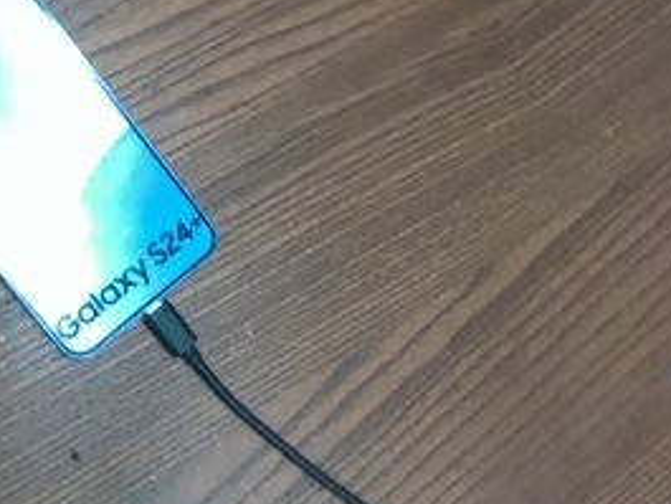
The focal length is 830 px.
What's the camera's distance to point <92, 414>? 0.304 m.
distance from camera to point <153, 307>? 0.313 m.
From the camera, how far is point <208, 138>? 0.332 m.
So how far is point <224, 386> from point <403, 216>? 0.107 m.
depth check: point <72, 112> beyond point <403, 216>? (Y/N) N.
